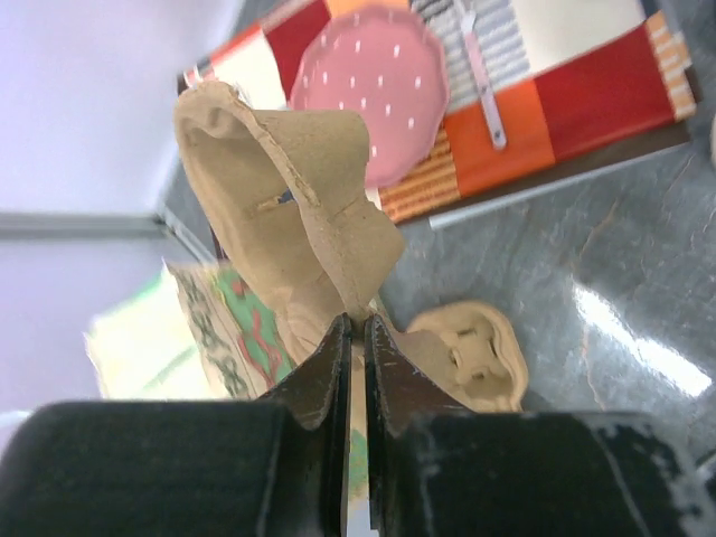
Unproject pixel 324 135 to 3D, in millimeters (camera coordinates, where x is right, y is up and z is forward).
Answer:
(-13, 45, 146)

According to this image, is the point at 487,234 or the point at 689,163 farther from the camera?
the point at 487,234

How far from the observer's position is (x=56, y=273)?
562mm

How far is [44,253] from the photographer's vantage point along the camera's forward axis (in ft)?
1.893

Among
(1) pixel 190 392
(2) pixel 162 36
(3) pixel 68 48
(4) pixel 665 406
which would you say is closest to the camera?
(1) pixel 190 392

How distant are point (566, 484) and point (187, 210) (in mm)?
720

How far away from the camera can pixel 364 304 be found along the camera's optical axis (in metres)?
0.146

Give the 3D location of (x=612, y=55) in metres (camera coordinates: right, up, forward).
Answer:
(0.210, 0.182, 0.367)

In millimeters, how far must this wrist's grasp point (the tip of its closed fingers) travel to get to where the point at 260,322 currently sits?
189

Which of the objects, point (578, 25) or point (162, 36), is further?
point (162, 36)

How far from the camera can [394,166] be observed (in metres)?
0.472

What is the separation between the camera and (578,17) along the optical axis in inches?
14.94

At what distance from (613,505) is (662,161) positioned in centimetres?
41.5

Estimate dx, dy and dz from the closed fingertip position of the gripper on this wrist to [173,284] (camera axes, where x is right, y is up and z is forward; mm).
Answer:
(-122, 9, 134)

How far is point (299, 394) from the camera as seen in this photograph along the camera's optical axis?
83 mm

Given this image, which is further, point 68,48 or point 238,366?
point 68,48

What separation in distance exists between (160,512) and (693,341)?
43.6 cm

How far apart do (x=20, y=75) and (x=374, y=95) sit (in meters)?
0.400

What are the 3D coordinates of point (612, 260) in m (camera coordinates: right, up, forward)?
(0.218, 0.009, 0.384)

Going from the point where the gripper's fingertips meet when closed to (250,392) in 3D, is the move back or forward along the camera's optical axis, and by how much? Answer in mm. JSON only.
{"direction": "forward", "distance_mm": 135}

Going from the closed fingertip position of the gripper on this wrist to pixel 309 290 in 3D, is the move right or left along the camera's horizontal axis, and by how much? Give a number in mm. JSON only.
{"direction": "left", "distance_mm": 22}

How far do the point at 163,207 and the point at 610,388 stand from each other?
67.3 centimetres

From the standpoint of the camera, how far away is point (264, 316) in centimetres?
33.0

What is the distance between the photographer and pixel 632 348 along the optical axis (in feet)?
1.248

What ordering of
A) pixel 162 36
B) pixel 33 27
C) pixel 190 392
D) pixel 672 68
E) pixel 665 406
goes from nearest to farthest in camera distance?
pixel 190 392, pixel 672 68, pixel 665 406, pixel 33 27, pixel 162 36

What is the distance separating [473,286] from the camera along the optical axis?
450 millimetres

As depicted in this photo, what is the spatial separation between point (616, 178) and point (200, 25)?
55.7 centimetres
